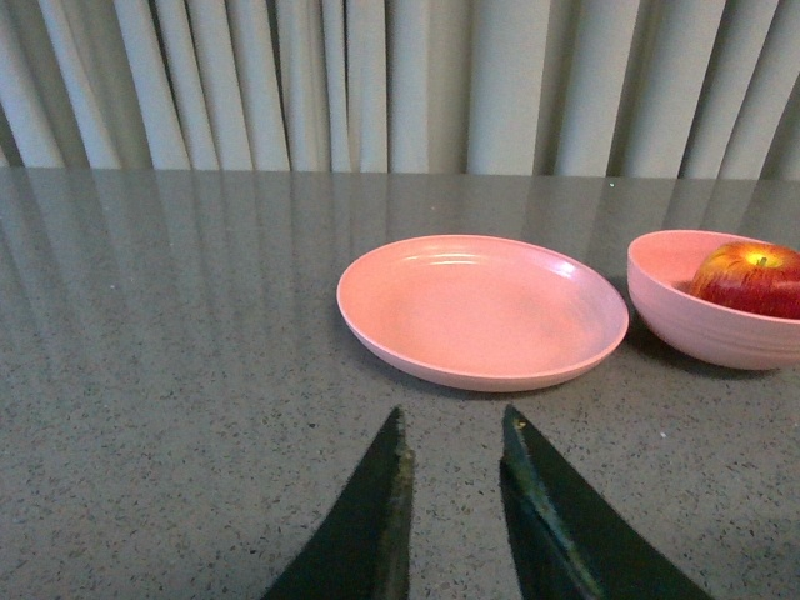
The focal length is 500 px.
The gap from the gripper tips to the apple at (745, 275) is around 28.9 centimeters.
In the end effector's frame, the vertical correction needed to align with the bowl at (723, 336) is 8.5 centimeters down.
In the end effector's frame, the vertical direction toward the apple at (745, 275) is down.
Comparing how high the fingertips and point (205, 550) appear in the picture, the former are higher.
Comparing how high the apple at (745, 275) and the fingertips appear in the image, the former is higher.
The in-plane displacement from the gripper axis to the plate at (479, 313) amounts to 5.0 centimeters to the right and 11.7 centimeters down.
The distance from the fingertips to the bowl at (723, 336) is 24.8 centimeters.
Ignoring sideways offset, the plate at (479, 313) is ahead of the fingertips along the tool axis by 23.6 centimeters.
